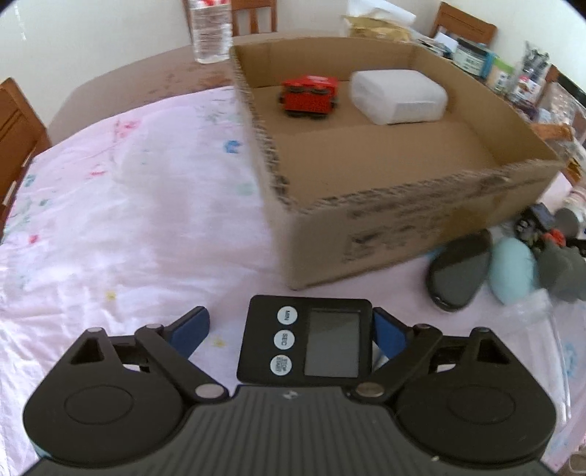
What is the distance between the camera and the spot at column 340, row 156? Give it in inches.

Maybe 8.0 inches.

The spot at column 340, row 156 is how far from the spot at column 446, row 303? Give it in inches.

~5.2 inches

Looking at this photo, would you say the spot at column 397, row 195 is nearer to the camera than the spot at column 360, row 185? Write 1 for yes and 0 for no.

1

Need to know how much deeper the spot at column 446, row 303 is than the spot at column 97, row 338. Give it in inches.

2.8 inches farther.

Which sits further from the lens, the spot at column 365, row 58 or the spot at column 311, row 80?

Farther: the spot at column 365, row 58

